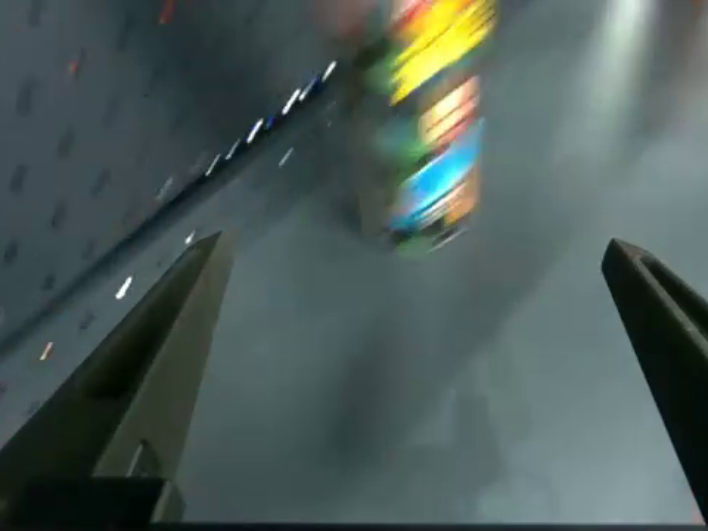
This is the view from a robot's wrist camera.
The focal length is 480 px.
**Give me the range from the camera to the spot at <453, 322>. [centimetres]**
about 27.2 centimetres

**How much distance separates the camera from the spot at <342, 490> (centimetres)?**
about 23.1 centimetres

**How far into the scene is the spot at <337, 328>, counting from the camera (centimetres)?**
about 28.4 centimetres

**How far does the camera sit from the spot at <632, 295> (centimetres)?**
about 10.6 centimetres

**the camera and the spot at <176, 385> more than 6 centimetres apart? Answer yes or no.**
yes

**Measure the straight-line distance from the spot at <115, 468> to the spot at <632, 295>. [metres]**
about 0.106 metres

